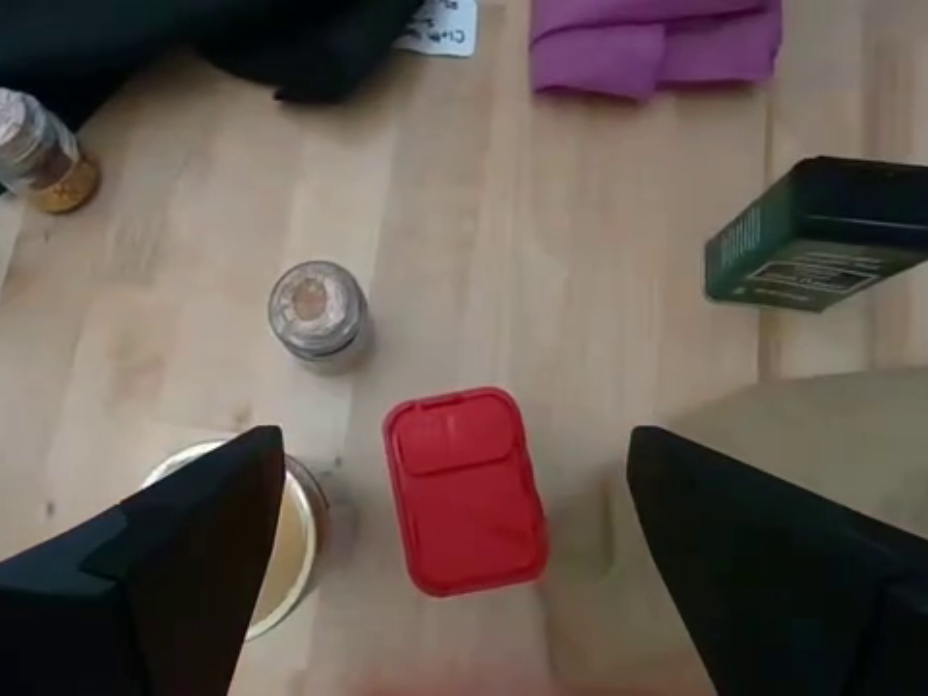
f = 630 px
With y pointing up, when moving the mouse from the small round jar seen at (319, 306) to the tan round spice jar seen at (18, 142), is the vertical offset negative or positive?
positive
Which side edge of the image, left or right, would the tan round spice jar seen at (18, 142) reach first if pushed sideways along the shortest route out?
left
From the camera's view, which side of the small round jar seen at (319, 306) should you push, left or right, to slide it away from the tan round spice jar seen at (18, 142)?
left
